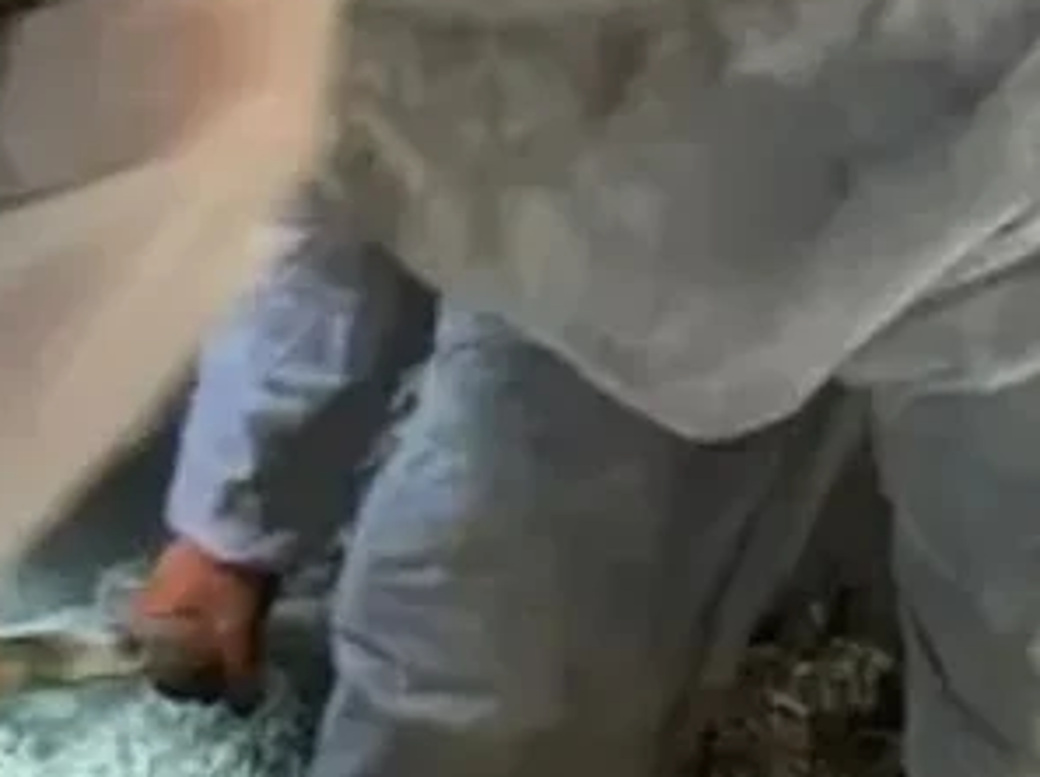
the orange glove @ (204, 624) how wide
Answer:
0.10 m
How far do you reckon the orange glove @ (204, 624) is from the white sleeve @ (110, 99)?
Answer:
1.17 m
which is nearer, the white sleeve @ (110, 99) or the orange glove @ (204, 624)
Answer:
The white sleeve
